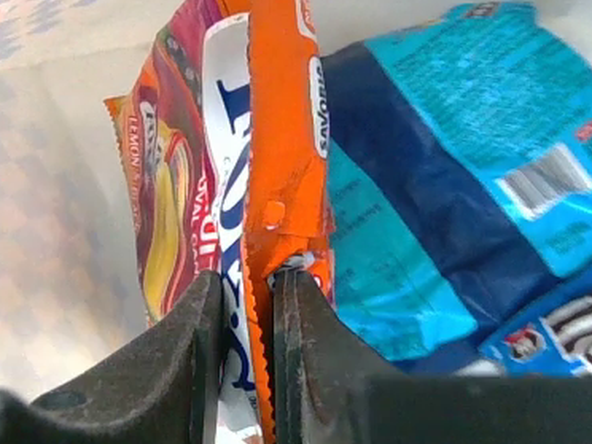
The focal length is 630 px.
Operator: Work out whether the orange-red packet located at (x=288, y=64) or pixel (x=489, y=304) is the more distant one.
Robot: Pixel (x=489, y=304)
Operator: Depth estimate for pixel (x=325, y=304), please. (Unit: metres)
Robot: Around 0.117 metres
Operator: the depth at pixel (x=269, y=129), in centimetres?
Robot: Around 11.8 centimetres
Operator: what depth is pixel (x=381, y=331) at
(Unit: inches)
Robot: Around 10.5 inches
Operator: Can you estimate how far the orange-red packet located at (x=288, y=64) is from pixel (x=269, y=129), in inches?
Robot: Around 0.5 inches
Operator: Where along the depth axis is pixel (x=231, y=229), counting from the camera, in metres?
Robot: Around 0.135 metres
